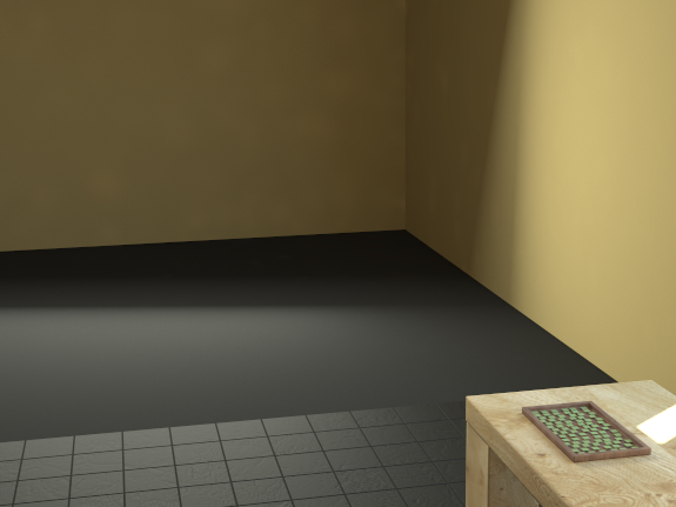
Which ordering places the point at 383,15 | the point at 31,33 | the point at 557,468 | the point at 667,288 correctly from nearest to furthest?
1. the point at 557,468
2. the point at 667,288
3. the point at 31,33
4. the point at 383,15

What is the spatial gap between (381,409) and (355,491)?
63 cm

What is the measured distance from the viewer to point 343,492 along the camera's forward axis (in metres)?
3.06

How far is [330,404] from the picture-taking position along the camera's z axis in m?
3.73

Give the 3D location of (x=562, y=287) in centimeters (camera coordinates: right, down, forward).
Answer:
(93, 14, 435)

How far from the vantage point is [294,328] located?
15.1 ft

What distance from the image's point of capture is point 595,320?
4071 mm

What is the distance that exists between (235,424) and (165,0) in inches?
130

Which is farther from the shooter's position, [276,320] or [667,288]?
[276,320]

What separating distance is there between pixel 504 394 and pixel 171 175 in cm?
396

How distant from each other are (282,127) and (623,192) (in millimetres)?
2984

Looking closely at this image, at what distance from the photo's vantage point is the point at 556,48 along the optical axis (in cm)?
424

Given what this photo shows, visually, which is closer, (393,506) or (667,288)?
(393,506)

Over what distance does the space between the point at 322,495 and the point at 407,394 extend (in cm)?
85

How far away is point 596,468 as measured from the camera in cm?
225

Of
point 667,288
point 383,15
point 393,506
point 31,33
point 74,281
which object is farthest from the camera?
point 383,15

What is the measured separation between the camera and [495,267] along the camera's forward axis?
16.8ft

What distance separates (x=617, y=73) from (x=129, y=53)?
10.7ft

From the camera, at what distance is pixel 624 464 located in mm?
2276

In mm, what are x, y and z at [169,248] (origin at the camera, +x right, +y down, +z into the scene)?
(-999, -30, 6197)

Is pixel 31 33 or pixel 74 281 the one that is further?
pixel 31 33

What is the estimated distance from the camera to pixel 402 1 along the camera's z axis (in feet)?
20.8

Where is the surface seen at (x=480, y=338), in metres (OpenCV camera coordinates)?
(0.60, 0.36, 4.46)
